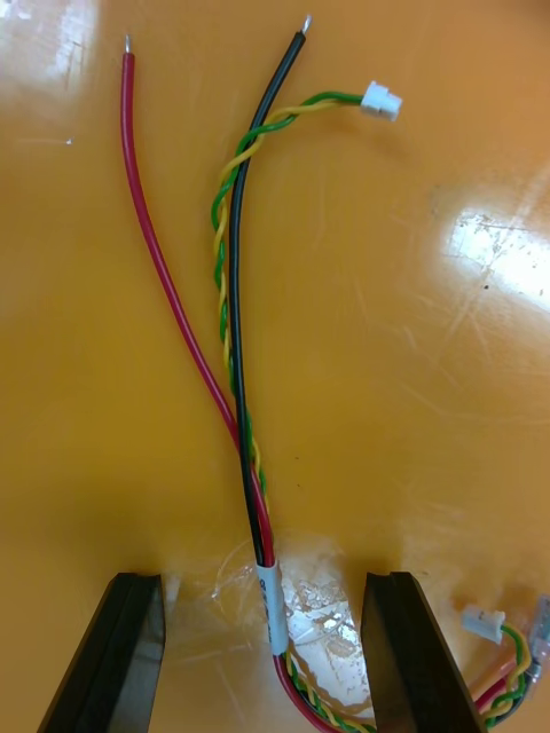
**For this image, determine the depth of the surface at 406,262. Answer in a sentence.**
Seen from the camera, the surface at 406,262 lies at a depth of 8.6 centimeters.

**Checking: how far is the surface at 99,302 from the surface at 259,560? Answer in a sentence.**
The Euclidean distance from the surface at 99,302 to the surface at 259,560 measures 6.2 centimeters.

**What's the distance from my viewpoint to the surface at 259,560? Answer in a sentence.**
The z-distance from the camera to the surface at 259,560 is 9.6 centimeters.

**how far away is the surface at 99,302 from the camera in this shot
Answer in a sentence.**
Seen from the camera, the surface at 99,302 lies at a depth of 8.5 centimeters.

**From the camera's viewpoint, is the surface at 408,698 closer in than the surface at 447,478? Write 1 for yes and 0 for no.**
1

